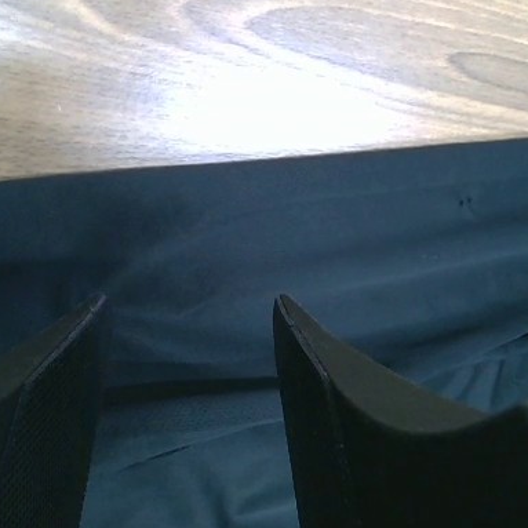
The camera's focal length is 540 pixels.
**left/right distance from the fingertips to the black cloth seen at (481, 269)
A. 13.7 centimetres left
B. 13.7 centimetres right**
B.

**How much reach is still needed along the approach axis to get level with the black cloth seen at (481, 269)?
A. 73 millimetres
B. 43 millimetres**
A.

